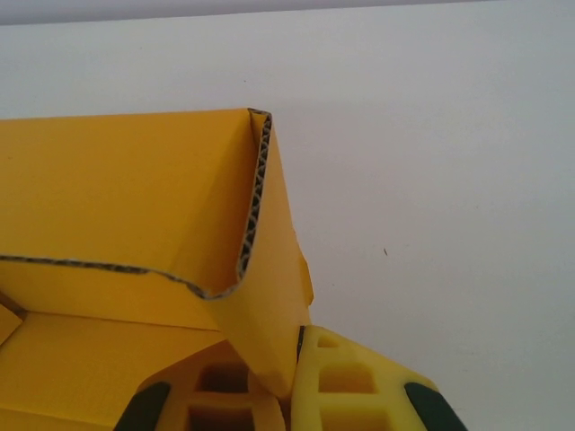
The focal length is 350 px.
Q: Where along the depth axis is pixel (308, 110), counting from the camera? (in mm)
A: 321 mm
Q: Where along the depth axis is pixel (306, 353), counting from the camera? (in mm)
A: 76 mm
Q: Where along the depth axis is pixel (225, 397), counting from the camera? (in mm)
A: 60 mm
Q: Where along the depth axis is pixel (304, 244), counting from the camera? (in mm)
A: 263 mm
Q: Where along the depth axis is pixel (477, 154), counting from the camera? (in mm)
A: 288 mm
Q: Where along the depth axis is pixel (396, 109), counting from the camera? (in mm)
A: 316 mm
